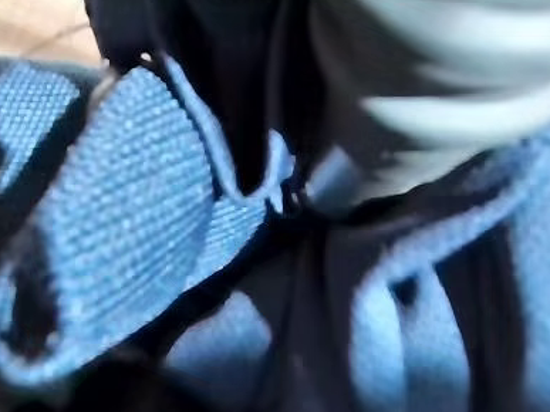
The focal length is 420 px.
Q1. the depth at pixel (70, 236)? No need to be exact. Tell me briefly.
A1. Roughly 2 inches from the viewpoint.

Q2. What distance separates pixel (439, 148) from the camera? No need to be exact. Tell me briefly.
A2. 3 inches.

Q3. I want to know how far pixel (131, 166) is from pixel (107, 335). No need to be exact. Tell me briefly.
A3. Roughly 1 inch in a straight line.

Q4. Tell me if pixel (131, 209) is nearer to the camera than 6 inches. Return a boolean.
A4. True

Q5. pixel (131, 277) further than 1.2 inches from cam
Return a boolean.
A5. True

